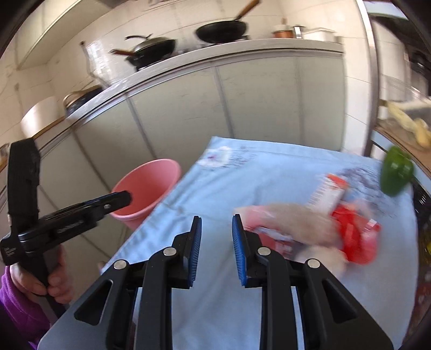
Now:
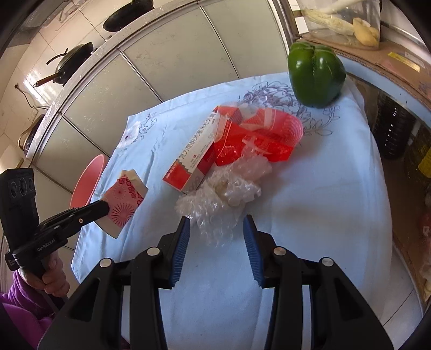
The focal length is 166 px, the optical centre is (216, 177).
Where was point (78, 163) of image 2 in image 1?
[121, 152]
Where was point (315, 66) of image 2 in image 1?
[401, 170]
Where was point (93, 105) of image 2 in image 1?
[164, 104]
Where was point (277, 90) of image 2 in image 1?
[365, 173]
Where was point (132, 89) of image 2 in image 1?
[209, 107]
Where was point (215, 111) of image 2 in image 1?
[327, 177]
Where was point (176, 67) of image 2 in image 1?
[255, 104]
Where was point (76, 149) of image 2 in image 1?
[126, 138]
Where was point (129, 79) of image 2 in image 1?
[210, 96]
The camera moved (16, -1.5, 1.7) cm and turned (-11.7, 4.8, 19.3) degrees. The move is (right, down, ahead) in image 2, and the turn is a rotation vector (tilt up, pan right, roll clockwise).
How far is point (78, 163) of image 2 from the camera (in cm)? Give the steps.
In image 1: (121, 152)
Lens distortion: too large to triangulate
Depth ≈ 65.9 cm
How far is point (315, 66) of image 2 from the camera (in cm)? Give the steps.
In image 1: (401, 170)
Lens distortion: too large to triangulate
Depth ≈ 12.7 cm
